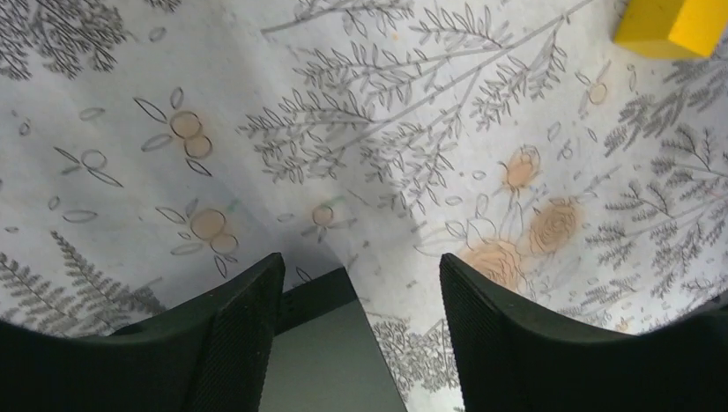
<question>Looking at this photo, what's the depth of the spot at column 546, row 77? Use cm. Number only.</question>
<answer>15.6</answer>
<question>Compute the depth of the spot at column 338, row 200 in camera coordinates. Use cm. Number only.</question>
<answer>15.1</answer>
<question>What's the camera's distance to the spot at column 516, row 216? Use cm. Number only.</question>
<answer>17.6</answer>
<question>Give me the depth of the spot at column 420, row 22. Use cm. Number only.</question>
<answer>13.6</answer>
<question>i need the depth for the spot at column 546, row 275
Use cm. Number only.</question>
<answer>19.3</answer>
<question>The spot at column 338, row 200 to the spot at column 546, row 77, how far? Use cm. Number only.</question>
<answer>10.0</answer>
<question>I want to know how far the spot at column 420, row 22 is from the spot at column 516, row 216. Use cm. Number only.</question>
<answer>9.6</answer>
